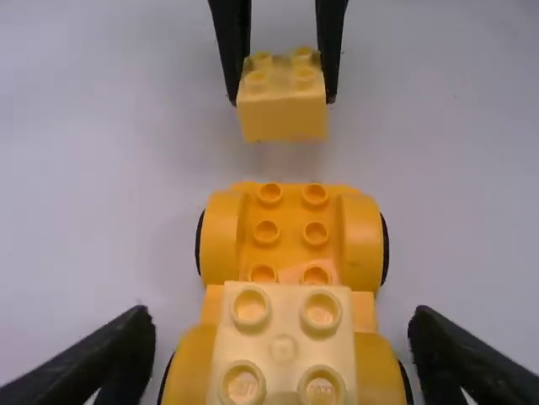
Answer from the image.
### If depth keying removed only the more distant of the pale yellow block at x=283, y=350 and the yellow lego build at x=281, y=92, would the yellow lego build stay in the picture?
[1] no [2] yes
1

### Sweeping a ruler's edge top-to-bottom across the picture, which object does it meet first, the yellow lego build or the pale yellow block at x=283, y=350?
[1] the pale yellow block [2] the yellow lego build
2

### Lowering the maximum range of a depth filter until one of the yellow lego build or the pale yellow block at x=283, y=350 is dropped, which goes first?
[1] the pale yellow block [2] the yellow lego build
2

